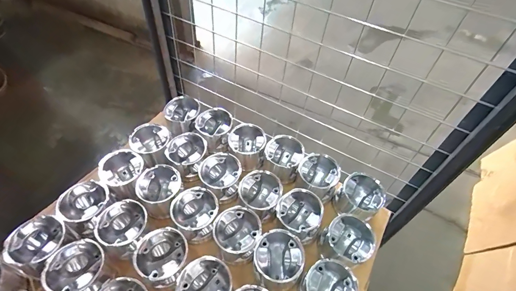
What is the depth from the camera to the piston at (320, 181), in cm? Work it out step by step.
Opposite edges: (299, 164), (336, 185)
Real size across the line of sight ≈ 10.0 cm
Size in pixels = sqrt((336 - 299)^2 + (185 - 164)^2) = 43 px
Focal length ≈ 290 px
Depth = focal length * real size / size in pixels = 290 * 10.0 / 43 = 67.4 cm
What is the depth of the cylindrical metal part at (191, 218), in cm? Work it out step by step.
Opposite edges: (195, 186), (195, 243)
Real size across the line of sight ≈ 12.1 cm
Size in pixels = 243 - 186 = 57 px
Depth = focal length * real size / size in pixels = 290 * 12.1 / 57 = 61.6 cm
